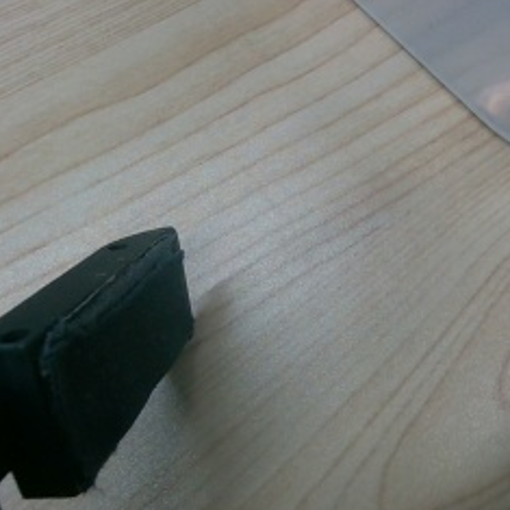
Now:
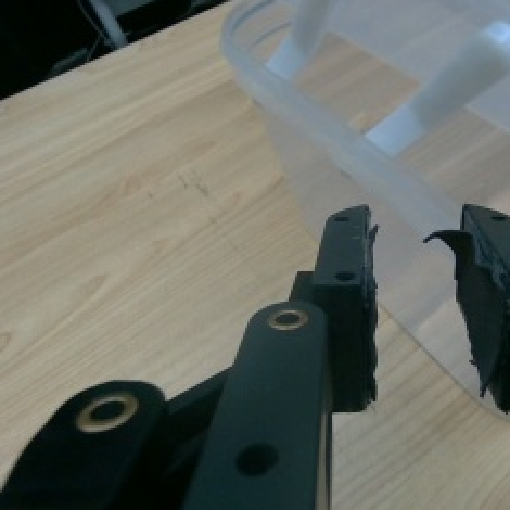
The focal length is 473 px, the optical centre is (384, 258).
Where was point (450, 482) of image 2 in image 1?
[441, 241]
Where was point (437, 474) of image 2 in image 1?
[420, 228]
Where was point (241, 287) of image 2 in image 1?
out of view
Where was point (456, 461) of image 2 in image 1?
[453, 211]
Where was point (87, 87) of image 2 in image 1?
out of view
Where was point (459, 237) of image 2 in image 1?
on the gripper
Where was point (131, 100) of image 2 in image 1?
out of view
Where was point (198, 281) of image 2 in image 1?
out of view
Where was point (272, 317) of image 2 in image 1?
on the gripper
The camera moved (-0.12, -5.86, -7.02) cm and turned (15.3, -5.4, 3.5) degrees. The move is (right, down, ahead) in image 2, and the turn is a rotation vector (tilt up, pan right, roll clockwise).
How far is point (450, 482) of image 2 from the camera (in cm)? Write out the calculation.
Match in image 1: (441, 241)
Lens distortion: small
Corrected for the turn = (441, 241) rotated by (-15.3, 5.4, -3.5) degrees = (492, 365)
Disparity in y = 365 − 482 = -117 px
Pixels from centre = 365 − 258 = 107 px
Depth = (focal length × move down − pixels from centre × move ahead) ÷ disparity = (473 × (-5.86) − 107 × (-7.02)) ÷ (-117) = (-2771.78 − (-751.14)) ÷ (-117) = -2020.64 ÷ (-117) = 17.3 cm
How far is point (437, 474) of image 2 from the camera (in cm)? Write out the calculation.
Match in image 1: (420, 228)
Lens distortion: small
Corrected for the turn = (420, 228) rotated by (-15.3, 5.4, -3.5) degrees = (469, 352)
Disparity in y = 352 − 474 = -122 px
Pixels from centre = 352 − 258 = 94 px
Depth = (focal length × move down − pixels from centre × move ahead) ÷ disparity = (473 × (-5.86) − 94 × (-7.02)) ÷ (-122) = (-2771.78 − (-659.88)) ÷ (-122) = -2111.9 ÷ (-122) = 17.3 cm
